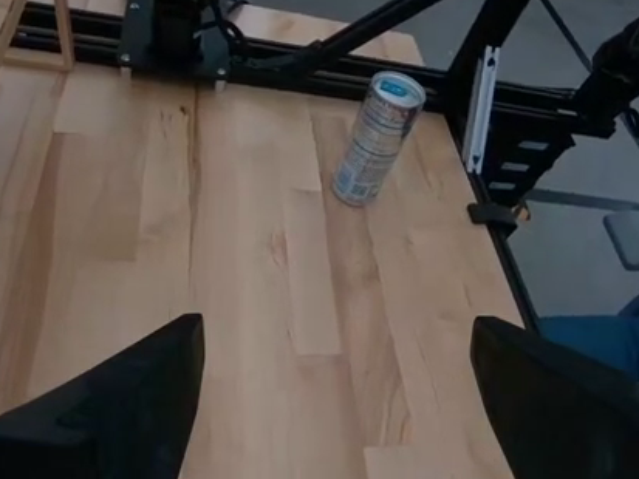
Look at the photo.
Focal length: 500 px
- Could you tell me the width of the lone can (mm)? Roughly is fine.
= 49
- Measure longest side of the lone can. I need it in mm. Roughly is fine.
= 141
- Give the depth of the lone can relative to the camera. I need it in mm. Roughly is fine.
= 470
